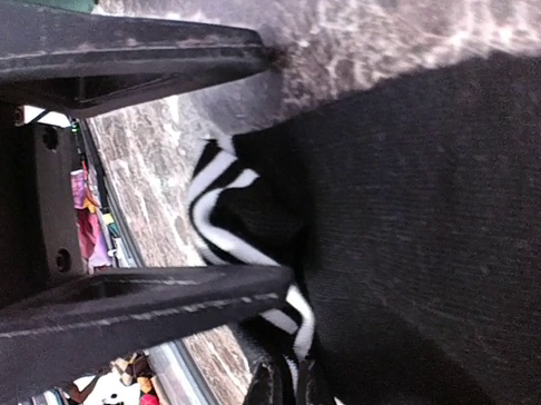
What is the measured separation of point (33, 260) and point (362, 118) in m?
0.102

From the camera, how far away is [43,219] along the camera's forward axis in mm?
103

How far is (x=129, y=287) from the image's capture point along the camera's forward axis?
0.314 feet

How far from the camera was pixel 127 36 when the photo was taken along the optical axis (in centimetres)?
6.5

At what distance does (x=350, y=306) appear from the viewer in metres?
0.081

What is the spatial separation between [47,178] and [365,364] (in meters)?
0.106

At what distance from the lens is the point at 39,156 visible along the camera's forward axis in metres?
0.103

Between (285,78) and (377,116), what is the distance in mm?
27

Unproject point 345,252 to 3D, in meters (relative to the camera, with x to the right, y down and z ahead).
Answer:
(0.015, 0.010, 0.077)

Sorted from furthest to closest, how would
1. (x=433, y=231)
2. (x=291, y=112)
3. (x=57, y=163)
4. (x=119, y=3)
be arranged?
(x=119, y=3)
(x=57, y=163)
(x=291, y=112)
(x=433, y=231)

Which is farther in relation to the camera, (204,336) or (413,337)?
(204,336)

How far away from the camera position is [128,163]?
0.259 metres

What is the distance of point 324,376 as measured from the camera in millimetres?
90

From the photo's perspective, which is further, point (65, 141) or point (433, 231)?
point (65, 141)

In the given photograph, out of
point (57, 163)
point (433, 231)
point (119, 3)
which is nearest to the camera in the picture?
point (433, 231)

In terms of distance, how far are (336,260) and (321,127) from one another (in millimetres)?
28

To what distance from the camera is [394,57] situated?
2.13 inches

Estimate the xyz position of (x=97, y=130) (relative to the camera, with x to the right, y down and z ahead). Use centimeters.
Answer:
(-18.4, -7.5, 37.1)

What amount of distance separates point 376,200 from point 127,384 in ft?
2.391

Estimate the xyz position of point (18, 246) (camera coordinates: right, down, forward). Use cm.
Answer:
(-7.5, 1.3, 9.6)

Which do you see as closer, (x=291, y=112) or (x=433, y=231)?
(x=433, y=231)

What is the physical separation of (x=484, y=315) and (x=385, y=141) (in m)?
0.033

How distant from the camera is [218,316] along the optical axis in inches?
2.86
